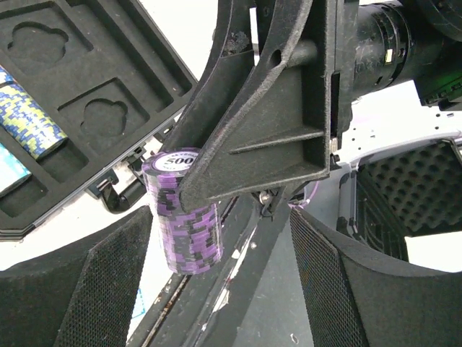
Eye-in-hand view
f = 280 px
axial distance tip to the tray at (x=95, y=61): 251 mm
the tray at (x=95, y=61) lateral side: Left
